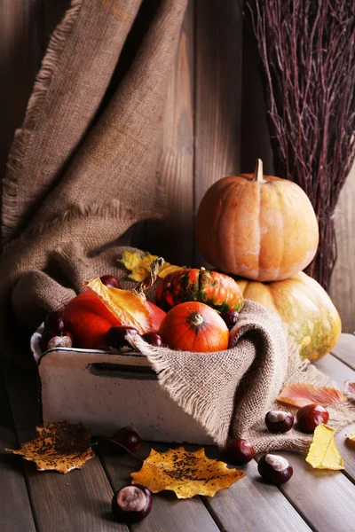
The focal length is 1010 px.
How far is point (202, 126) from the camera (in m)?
1.303
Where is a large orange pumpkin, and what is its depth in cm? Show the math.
Position in the image: (256, 226)
Edge pixels: (198, 211), (317, 242)
Span in pixels = sqrt((317 - 198)^2 + (242 - 211)^2) = 123 px
Real span ≈ 14.0 cm
Distance = focal length * real span / span in pixels = 1010 * 14.0 / 123 = 115.0 cm
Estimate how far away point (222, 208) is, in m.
1.155
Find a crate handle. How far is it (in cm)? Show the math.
Position in the image: (122, 371)
Edge pixels: (86, 366), (156, 375)
Span in pixels = sqrt((156 - 86)^2 + (375 - 366)^2) = 71 px
Real span ≈ 6.3 cm
Distance = focal length * real span / span in pixels = 1010 * 6.3 / 71 = 89.6 cm
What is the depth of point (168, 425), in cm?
91.0
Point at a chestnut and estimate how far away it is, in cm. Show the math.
Position in the image: (131, 504)
Edge pixels: (114, 514), (150, 492)
Span in pixels = sqrt((150 - 114)^2 + (514 - 492)^2) = 42 px
Real span ≈ 3.4 cm
Distance = focal length * real span / span in pixels = 1010 * 3.4 / 42 = 81.8 cm
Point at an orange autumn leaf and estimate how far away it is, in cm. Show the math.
Position in the image: (185, 473)
Edge pixels: (132, 473), (244, 475)
Span in pixels = sqrt((244 - 132)^2 + (475 - 473)^2) = 112 px
Real span ≈ 9.5 cm
Distance = focal length * real span / span in pixels = 1010 * 9.5 / 112 = 85.7 cm
